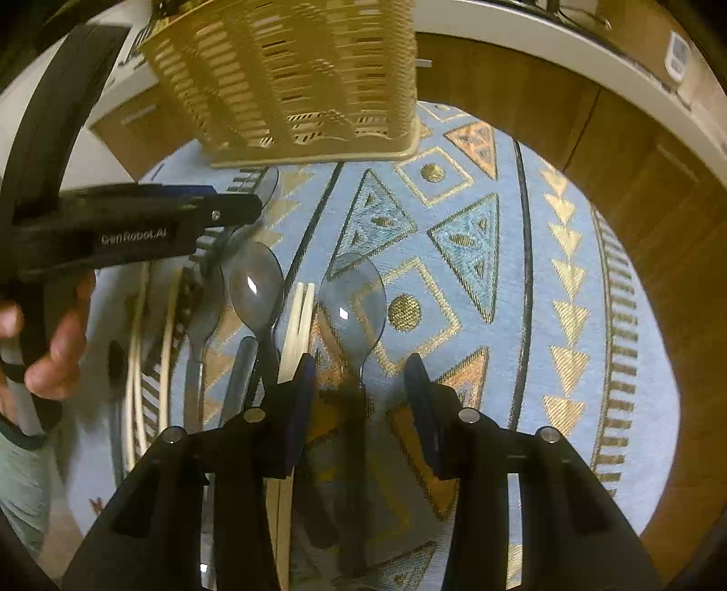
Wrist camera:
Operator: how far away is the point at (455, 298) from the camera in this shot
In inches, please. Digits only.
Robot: 5.5
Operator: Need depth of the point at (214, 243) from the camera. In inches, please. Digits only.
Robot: 6.9
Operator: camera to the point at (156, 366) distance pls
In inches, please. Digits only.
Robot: 5.7
